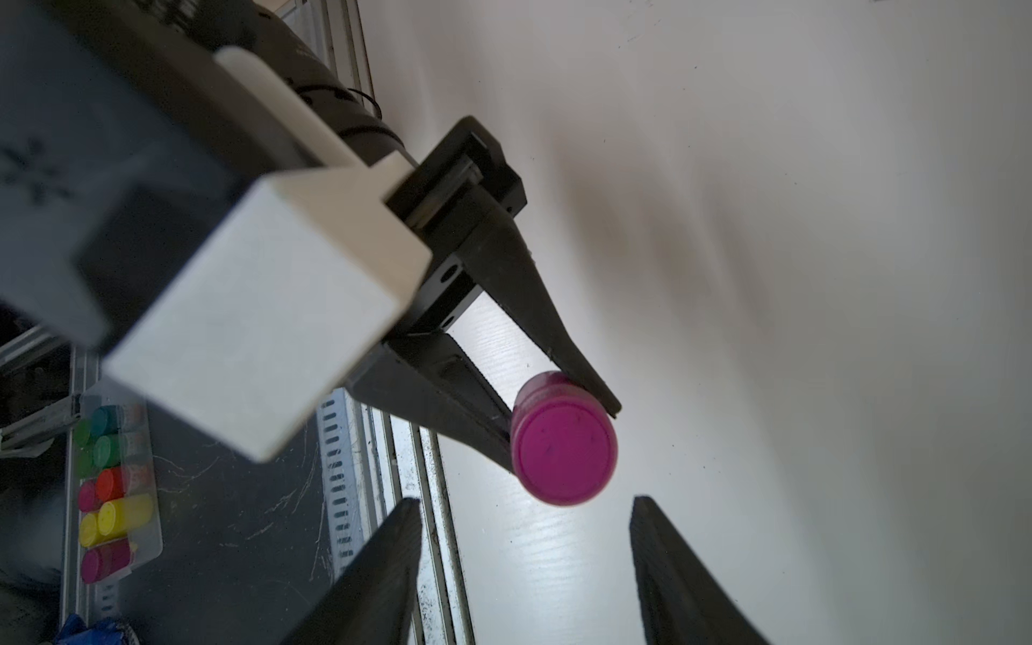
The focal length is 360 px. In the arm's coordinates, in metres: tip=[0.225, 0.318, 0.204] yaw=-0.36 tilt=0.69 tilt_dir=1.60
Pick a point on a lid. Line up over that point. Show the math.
Lid: pixel (565, 455)
Where the gripper would land: (540, 500)
Error right in the image: about 0.009 m
Error up in the image: about 0.013 m
Image right, in the arm's axes = (cos(yaw), sin(yaw)) = (cos(-0.36), sin(-0.36)) = (0.936, -0.352)
Image up, in the arm's axes = (-sin(yaw), cos(yaw)) = (0.352, 0.936)
Move = error right * image right + error up * image up = 0.009 * (0.936, -0.352) + 0.013 * (0.352, 0.936) = (0.013, 0.009) m
New position = tip + move = (0.225, 0.318) + (0.013, 0.009) = (0.238, 0.327) m
Length of the move = sqrt(0.013^2 + 0.009^2) = 0.016 m
Lined up to begin with (within 0.02 m)? 0.016 < 0.02, so yes
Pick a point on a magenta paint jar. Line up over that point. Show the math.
Magenta paint jar: pixel (536, 389)
Where the gripper would land: (540, 500)
Error right in the image: about -0.002 m
Error up in the image: about 0.032 m
Image right, in the arm's axes = (cos(yaw), sin(yaw)) = (cos(-0.36), sin(-0.36)) = (0.936, -0.352)
Image up, in the arm's axes = (-sin(yaw), cos(yaw)) = (0.352, 0.936)
Move = error right * image right + error up * image up = -0.002 * (0.936, -0.352) + 0.032 * (0.352, 0.936) = (0.009, 0.031) m
New position = tip + move = (0.225, 0.318) + (0.009, 0.031) = (0.234, 0.349) m
Length of the move = sqrt(0.009^2 + 0.031^2) = 0.032 m
Lined up to begin with (within 0.02 m)? 0.032 >= 0.02, so no
